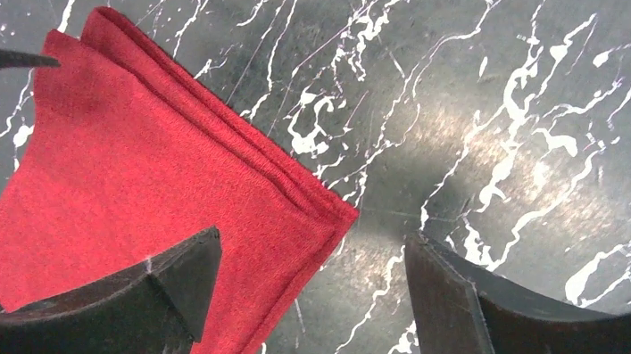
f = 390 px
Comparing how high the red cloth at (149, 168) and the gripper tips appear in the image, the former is higher.
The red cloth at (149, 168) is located 7.2 inches from the end effector's fingertips.
